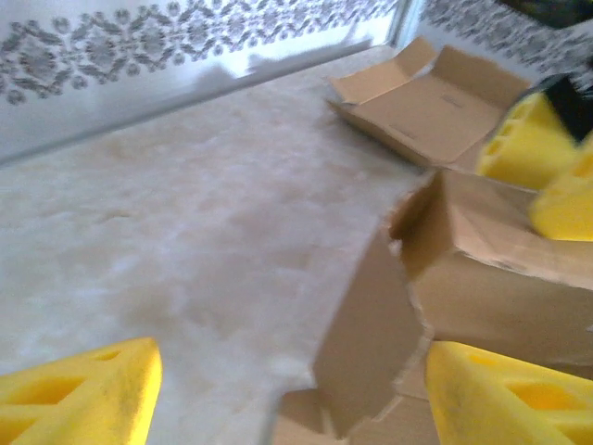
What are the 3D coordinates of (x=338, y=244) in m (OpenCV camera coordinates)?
(0.044, 0.017, 0.334)

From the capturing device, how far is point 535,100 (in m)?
0.197

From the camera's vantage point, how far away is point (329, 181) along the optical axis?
1.287 feet

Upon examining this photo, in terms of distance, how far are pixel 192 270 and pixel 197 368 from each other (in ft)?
0.264

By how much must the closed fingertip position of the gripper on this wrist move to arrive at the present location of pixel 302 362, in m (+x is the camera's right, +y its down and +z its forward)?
(0.008, 0.063, 0.163)

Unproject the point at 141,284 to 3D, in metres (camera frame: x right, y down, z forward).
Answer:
(-0.115, 0.045, 0.279)

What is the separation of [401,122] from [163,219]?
0.341 m

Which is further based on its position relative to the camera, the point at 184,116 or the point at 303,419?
the point at 184,116

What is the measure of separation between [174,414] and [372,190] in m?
0.280

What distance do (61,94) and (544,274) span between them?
43.5cm

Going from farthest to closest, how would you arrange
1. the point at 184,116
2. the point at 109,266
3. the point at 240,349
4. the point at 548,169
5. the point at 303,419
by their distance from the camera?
the point at 184,116 → the point at 109,266 → the point at 240,349 → the point at 303,419 → the point at 548,169

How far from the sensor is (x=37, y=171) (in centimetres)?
34.3

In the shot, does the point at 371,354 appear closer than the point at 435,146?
Yes

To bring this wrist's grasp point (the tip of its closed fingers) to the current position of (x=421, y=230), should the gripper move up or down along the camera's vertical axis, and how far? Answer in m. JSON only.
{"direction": "up", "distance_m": 0.032}

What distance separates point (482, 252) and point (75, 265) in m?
0.281

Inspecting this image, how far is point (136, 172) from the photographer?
0.360m

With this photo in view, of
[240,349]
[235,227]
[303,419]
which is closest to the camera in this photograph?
[303,419]

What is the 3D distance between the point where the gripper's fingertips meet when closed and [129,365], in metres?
0.039

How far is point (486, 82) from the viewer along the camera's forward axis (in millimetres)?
564

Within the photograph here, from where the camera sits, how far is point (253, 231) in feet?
1.084

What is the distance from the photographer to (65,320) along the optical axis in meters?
0.252

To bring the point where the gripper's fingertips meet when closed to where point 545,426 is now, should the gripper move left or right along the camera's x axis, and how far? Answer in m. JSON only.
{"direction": "right", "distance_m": 0.039}

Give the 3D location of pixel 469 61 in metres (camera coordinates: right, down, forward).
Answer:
(0.283, -0.259, 0.572)

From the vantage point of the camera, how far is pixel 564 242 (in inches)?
6.05

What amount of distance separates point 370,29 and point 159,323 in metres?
0.649

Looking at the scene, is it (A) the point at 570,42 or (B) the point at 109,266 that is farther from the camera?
(A) the point at 570,42

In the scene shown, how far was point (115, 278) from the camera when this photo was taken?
27.9cm
